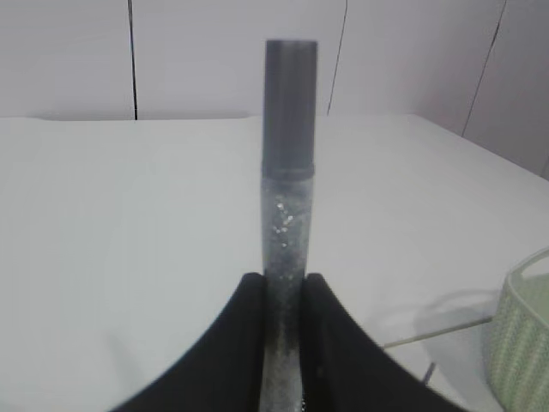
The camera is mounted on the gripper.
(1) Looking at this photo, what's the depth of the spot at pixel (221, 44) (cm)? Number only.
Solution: 76.8
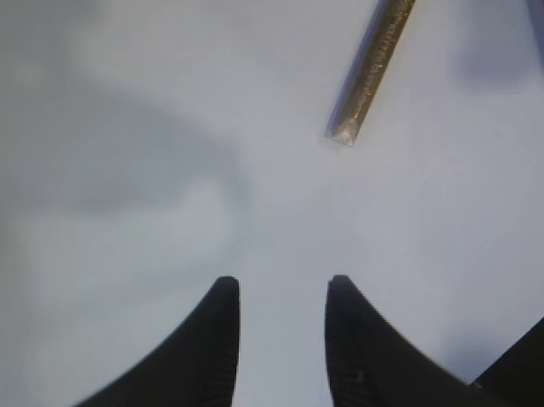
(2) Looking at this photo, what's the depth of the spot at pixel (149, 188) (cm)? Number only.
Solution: 26.3
